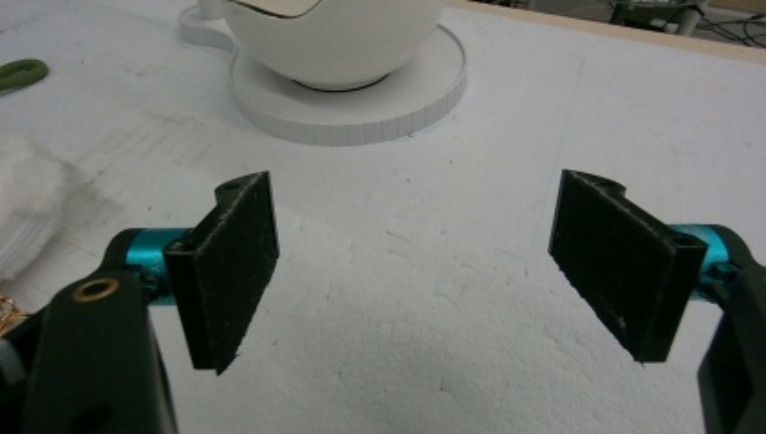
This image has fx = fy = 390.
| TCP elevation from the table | 59 mm |
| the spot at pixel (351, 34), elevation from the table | 60 mm |
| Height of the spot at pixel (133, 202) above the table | 0 mm |
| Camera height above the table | 148 mm |
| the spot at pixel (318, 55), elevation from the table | 48 mm |
